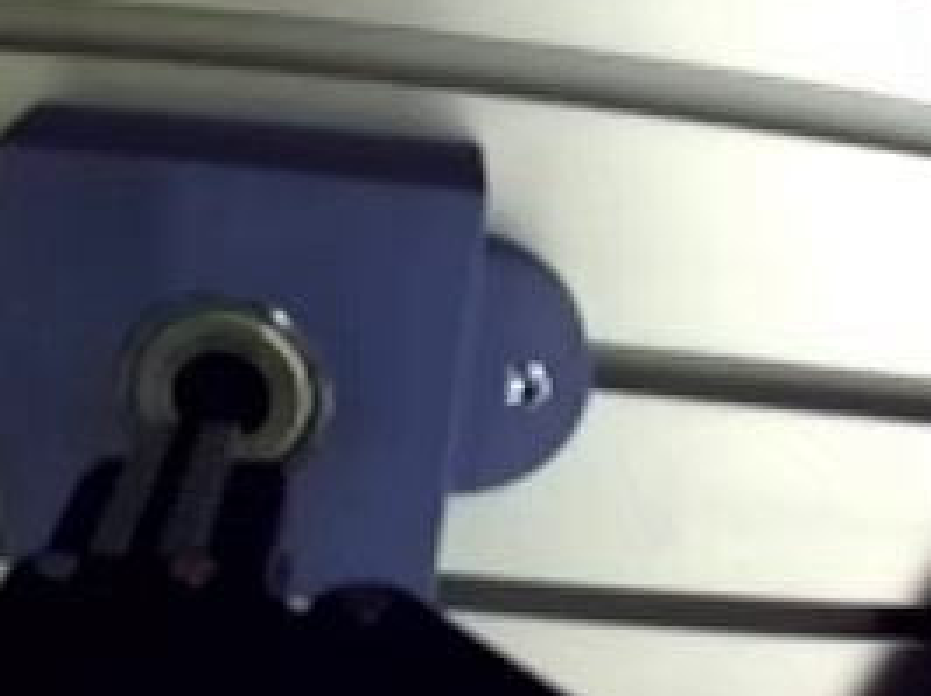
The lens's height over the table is 21.1 cm.
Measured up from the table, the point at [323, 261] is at 2.5 cm.
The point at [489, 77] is 0.0 cm above the table.
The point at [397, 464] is 2.6 cm above the table.
